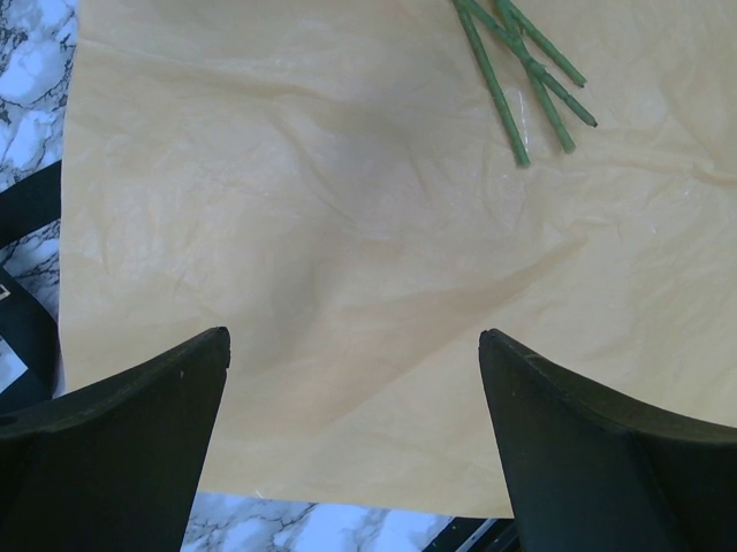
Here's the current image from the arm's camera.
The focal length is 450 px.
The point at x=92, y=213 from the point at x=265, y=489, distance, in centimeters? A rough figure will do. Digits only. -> 20
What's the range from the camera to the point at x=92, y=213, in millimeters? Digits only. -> 243
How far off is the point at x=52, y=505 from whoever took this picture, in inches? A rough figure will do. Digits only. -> 3
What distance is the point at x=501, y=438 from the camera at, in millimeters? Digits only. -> 126
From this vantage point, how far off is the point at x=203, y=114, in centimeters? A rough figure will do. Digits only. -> 24
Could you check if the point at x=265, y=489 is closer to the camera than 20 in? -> yes
